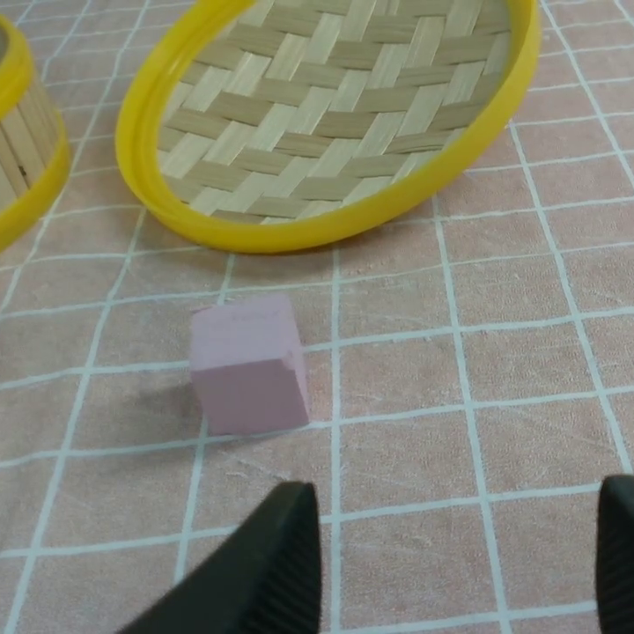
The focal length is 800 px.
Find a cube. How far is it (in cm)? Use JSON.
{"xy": [249, 364], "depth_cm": 26.8}
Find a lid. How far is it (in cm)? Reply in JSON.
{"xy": [335, 97], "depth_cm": 42.9}
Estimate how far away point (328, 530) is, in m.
0.256
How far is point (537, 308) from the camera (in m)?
0.326
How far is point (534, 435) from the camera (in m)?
0.278
